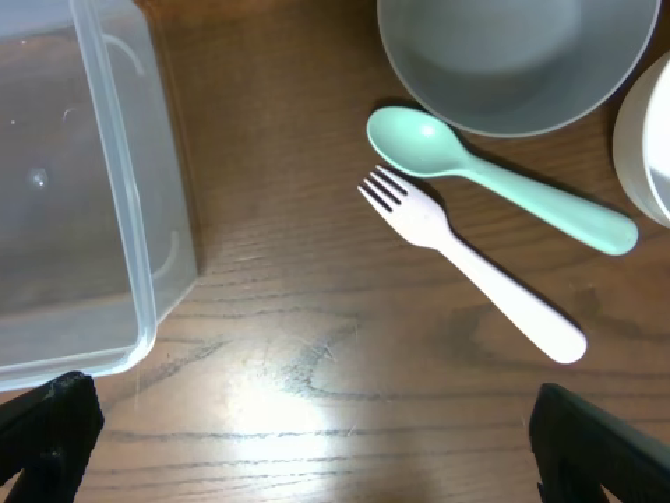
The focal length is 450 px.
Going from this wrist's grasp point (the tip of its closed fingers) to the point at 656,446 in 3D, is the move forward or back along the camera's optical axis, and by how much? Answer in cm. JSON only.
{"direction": "back", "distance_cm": 2.4}

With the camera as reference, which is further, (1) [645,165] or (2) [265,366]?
(2) [265,366]

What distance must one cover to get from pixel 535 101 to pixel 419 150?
0.06 m

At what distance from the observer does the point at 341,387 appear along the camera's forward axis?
0.906 ft

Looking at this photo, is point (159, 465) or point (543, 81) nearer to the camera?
point (543, 81)

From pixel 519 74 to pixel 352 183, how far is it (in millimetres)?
106

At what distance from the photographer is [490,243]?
26.2 centimetres

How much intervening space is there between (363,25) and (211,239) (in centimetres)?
14.7

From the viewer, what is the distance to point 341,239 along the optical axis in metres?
0.26

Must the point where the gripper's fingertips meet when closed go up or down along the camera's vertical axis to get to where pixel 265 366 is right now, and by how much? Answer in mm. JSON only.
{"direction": "down", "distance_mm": 36}

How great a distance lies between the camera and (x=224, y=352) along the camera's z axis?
0.27 meters

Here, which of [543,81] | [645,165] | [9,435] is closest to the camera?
[9,435]

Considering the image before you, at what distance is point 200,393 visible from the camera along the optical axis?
0.28m

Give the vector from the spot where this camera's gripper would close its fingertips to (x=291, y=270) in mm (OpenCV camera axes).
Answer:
(-20, -23, 171)

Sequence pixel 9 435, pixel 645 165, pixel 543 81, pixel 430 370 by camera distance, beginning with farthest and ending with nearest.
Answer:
pixel 430 370, pixel 543 81, pixel 645 165, pixel 9 435

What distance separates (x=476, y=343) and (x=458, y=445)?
0.07 meters

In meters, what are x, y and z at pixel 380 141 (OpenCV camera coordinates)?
(0.024, -0.059, 0.245)

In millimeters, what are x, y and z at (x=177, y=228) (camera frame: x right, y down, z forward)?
(-93, -14, 263)

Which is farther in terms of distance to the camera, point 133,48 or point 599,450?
point 133,48

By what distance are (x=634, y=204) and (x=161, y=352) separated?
0.29 meters

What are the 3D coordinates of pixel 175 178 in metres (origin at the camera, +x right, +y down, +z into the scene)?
(-0.094, -0.043, 0.259)

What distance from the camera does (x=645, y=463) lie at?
6.6 cm

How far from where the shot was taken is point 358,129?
25.4 cm

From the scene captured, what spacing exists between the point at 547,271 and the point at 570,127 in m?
0.08

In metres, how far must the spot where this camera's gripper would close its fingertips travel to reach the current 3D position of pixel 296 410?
0.20

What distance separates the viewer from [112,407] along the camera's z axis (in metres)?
0.28

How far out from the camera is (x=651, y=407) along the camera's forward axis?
275 mm
